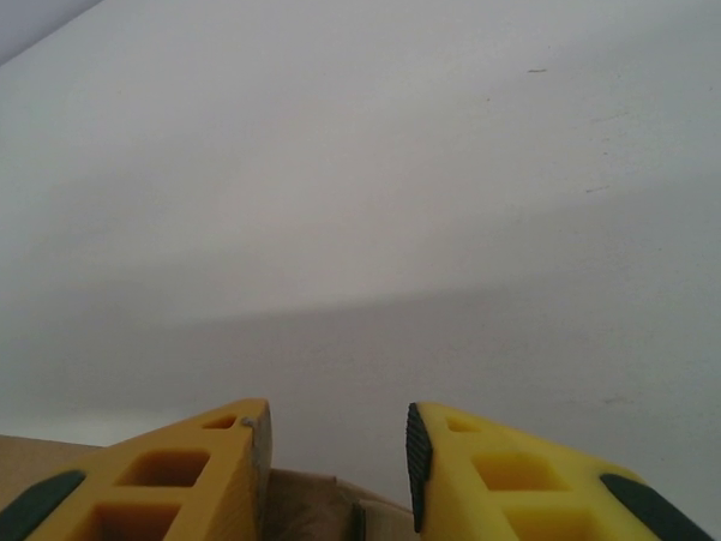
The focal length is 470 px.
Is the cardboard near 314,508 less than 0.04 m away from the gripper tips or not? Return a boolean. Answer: true
